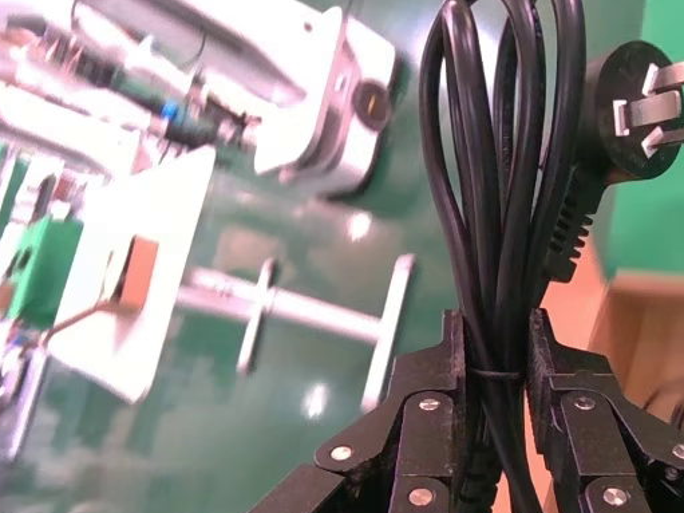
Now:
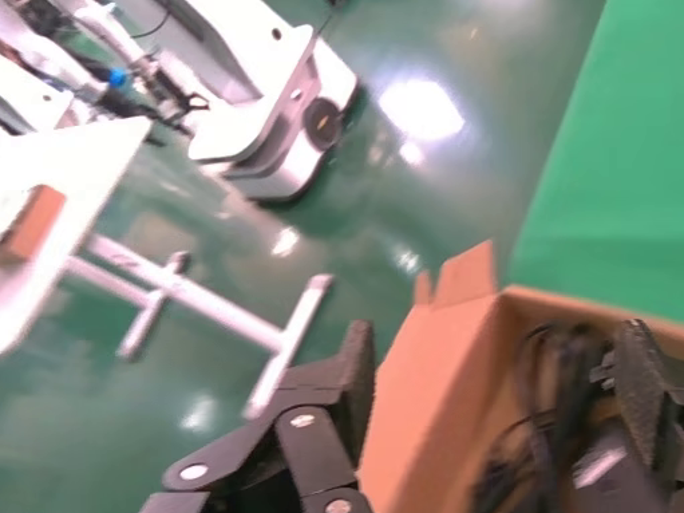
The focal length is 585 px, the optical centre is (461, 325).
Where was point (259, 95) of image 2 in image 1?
[304, 93]
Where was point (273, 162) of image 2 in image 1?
[334, 155]
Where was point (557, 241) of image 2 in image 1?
[660, 210]
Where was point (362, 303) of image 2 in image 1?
[449, 276]
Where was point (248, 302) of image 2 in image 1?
[340, 295]
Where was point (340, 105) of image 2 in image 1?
[384, 82]
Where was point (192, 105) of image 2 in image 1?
[246, 121]
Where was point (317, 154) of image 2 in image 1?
[374, 136]
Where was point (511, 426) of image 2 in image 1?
hidden
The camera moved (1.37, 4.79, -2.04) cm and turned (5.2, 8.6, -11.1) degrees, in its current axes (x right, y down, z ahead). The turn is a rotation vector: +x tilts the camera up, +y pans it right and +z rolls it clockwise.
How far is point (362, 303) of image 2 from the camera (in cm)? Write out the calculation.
Same point in image 1: (449, 276)
Lens distortion: small
Corrected for the turn = (449, 276) rotated by (-5.2, -8.6, 11.1) degrees = (366, 319)
Parallax in y = 319 − 303 = 16 px
Pixels from centre = 319 − 325 = -6 px
Depth = (focal length × move down − pixels from centre × move ahead) / parallax = (585 × 4.79 − (-6) × (-2.04)) / 16 = (2802.15 − 12.24) / 16 = 2789.91 / 16 = 174.4 cm
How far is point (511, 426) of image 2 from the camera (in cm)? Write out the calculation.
Same point in image 1: hidden, so can't triangulate
Depth by eye ≈ 45.8 cm
